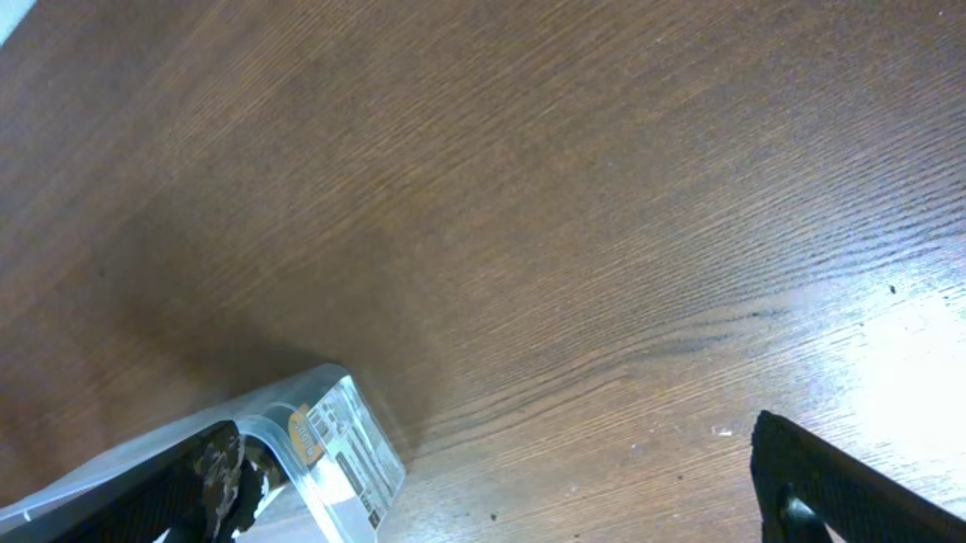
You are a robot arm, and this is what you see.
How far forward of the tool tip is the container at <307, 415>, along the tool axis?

16.4cm forward.

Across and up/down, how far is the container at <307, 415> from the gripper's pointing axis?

10.7cm to the left, 13.5cm down.

